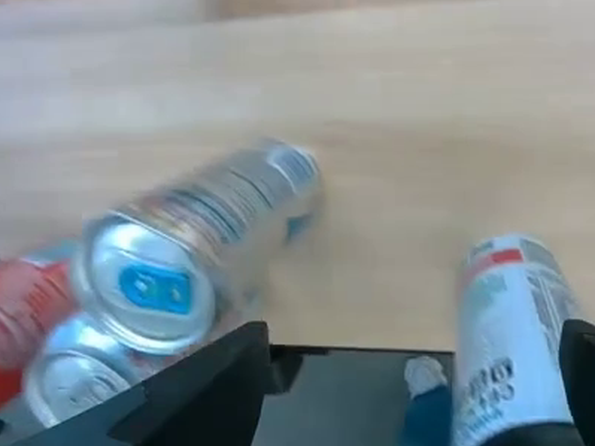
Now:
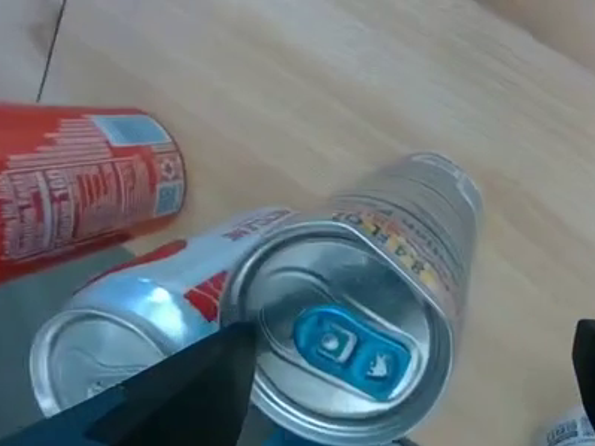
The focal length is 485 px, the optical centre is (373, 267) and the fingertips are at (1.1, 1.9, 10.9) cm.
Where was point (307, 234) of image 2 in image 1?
[99, 225]
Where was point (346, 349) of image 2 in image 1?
[153, 289]
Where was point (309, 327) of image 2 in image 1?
[129, 283]
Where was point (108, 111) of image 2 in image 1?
[31, 249]
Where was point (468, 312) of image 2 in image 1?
[332, 224]
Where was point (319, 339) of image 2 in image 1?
[137, 288]
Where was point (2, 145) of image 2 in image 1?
out of view
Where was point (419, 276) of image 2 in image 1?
[171, 229]
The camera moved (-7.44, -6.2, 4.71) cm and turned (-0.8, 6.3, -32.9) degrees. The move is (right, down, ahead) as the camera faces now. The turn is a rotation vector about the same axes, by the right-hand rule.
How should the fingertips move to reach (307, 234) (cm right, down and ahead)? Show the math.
Same point in image 1: (99, 225)
Lens distortion: small
Without the rotation = (99, 225) rotated by (0.8, -6.3, 32.9) degrees = (101, 48)
Shift in x = 101 - 307 = -206 px
Pixels from centre = 101 - 373 = -272 px
Depth = (focal length * move right - pixels from centre * move ahead) / shift = (485 * (-7.44) - (-272) * 4.71) / (-206) = (-3608.4 - (-1281.12)) / (-206) = -2327.28 / (-206) = 11.3 cm
Right of the camera = (x - centre x) * depth / focal length = (307 - 373) * 11.3 / 485 = -1.5 cm
Down from the camera = (y - centre y) * depth / focal length = (234 - 267) * 11.3 / 485 = -0.8 cm
From the fingertips = (right, down, depth) - fingertips = (-1.5, -0.8, 11.3) - (1.1, 1.9, 10.9) = (-2.6, -2.7, 0.4) cm
Between the fingers? no
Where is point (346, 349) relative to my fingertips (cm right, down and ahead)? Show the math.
Same point in image 1: (153, 289)
Lens distortion: small
Without the rotation = (153, 289) rotated by (0.8, -6.3, 32.9) degrees = (115, 138)
Shift in x = 115 - 346 = -231 px
Pixels from centre = 115 - 373 = -258 px
Depth = (focal length * move right - pixels from centre * move ahead) / shift = (485 * (-7.44) - (-258) * 4.71) / (-231) = (-3608.4 - (-1215.18)) / (-231) = -2393.22 / (-231) = 10.4 cm
Right of the camera = (x - centre x) * depth / focal length = (346 - 373) * 10.4 / 485 = -0.6 cm
Down from the camera = (y - centre y) * depth / focal length = (349 - 267) * 10.4 / 485 = 1.8 cm
From the fingertips = (right, down, depth) - fingertips = (-0.6, 1.8, 10.4) - (1.1, 1.9, 10.9) = (-1.7, -0.1, -0.5) cm
Between the fingers? yes
